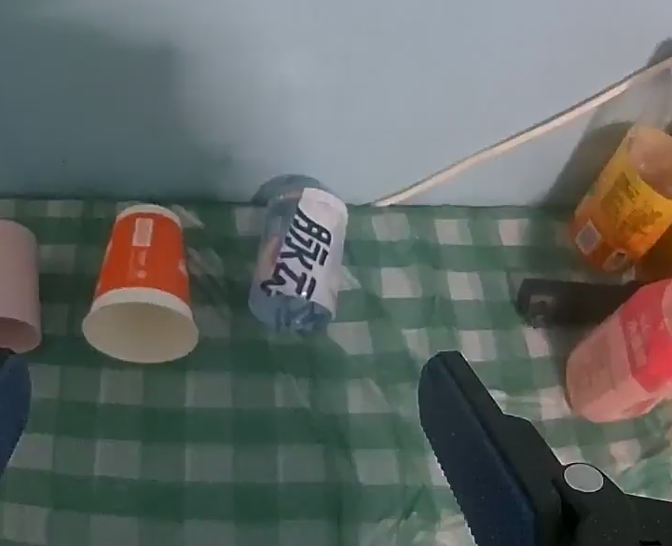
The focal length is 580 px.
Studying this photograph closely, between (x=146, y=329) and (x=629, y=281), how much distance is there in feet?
1.536

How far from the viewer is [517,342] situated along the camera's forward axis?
20.07 inches

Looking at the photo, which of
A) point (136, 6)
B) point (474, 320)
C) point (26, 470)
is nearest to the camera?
point (136, 6)

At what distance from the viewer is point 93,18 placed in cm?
34.4

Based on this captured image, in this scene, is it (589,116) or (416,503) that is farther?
(589,116)

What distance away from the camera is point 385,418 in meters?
0.457

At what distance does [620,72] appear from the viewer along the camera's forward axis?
434 millimetres

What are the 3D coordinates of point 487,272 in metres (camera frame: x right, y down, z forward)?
(0.147, 0.002, 0.542)

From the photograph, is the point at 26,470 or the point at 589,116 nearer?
the point at 26,470

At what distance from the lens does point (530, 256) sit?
0.560 meters

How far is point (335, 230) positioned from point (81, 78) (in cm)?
23.6

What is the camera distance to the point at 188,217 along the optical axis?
0.521 metres

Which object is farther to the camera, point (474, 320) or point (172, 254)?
point (474, 320)

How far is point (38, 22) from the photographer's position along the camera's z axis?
1.111ft

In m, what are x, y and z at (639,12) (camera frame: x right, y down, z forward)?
(0.253, -0.193, 0.379)

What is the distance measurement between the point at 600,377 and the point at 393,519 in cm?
19.6

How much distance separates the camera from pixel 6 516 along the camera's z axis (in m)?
0.360

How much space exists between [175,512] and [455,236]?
357mm

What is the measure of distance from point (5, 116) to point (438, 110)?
366mm

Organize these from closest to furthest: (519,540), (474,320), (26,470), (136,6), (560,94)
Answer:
1. (519,540)
2. (136,6)
3. (26,470)
4. (560,94)
5. (474,320)

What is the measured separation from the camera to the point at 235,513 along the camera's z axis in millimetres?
401

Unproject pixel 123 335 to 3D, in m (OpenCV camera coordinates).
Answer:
(-0.162, 0.051, 0.420)

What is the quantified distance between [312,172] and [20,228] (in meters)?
0.263
